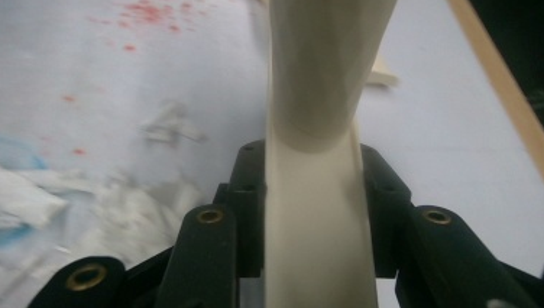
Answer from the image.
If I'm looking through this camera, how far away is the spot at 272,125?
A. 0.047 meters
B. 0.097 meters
B

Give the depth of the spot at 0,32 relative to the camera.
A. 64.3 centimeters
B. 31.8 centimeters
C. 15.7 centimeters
C

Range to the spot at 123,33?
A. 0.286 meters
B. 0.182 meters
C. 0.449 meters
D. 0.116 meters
B

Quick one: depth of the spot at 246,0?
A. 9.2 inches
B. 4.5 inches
A

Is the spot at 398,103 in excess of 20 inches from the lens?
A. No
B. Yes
A

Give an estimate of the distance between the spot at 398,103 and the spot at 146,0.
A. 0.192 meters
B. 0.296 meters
A

